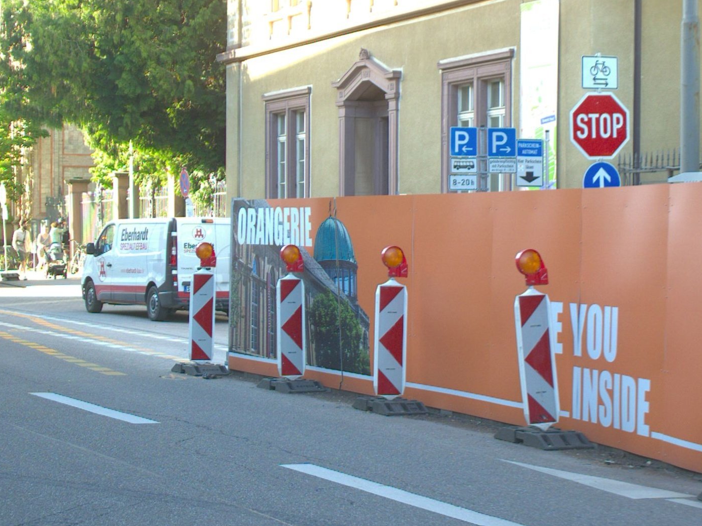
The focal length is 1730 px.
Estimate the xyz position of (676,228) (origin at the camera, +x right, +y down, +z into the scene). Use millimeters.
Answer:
(2305, -244, 12272)

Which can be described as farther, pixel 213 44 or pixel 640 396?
pixel 213 44

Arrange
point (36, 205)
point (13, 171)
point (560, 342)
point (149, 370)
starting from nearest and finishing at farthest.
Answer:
1. point (560, 342)
2. point (149, 370)
3. point (13, 171)
4. point (36, 205)

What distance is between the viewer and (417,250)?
53.3ft

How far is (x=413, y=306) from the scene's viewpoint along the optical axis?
1601 cm

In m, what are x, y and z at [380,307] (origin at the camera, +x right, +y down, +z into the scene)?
(0.29, 0.43, 16.88)

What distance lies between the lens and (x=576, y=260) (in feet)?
45.3

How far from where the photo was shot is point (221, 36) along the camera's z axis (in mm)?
42761

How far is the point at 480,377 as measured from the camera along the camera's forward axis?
15.4 m

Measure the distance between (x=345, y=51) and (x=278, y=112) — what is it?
3969 mm

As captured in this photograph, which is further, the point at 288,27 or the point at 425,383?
the point at 288,27

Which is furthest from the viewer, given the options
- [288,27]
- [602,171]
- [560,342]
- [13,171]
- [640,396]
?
[13,171]

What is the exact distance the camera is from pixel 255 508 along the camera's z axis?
9.57 meters

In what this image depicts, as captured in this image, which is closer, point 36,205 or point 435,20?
point 435,20

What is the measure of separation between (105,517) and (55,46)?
32870 millimetres

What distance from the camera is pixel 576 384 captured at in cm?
1372

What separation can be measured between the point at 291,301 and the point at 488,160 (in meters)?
7.38

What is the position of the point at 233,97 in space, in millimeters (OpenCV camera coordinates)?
(-2965, -4154, 43639)

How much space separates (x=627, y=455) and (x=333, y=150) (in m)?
24.3

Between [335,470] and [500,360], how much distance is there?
388 cm

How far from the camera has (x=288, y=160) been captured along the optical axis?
39350 mm

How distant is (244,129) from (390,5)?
829 centimetres

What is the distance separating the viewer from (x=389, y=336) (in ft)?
52.4
